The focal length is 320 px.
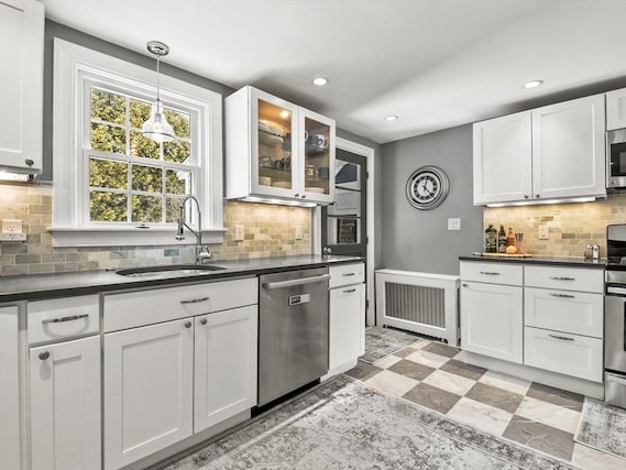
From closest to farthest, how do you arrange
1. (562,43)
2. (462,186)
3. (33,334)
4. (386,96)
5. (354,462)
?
(33,334), (354,462), (562,43), (386,96), (462,186)

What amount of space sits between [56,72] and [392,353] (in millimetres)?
3331

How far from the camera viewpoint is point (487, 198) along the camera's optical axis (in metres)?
3.07

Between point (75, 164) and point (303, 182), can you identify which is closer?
point (75, 164)

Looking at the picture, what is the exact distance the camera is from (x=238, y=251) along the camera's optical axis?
2.69 m

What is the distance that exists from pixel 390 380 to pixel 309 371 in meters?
0.73

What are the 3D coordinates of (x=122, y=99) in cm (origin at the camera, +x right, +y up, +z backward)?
(-127, 90, -220)

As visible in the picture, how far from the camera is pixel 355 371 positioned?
2801mm

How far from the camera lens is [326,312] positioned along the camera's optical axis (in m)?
2.49

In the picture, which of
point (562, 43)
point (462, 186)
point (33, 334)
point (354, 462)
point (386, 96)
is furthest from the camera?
point (462, 186)

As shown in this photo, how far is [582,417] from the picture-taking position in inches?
80.6

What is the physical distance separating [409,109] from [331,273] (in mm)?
1833

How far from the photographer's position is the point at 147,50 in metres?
2.14

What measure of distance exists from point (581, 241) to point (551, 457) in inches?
76.1

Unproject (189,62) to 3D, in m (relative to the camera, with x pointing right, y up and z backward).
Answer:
(-0.86, 1.21, -2.28)

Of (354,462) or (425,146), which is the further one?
(425,146)

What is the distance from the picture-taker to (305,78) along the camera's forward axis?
2538 millimetres

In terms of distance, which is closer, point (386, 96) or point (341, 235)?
point (386, 96)

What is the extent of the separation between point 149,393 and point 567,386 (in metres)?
2.87

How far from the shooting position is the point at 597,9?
1698mm

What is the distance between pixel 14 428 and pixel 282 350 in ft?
4.27

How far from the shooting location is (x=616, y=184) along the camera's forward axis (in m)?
2.40

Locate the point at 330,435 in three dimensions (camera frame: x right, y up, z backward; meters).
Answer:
(0.11, -1.19, -1.91)
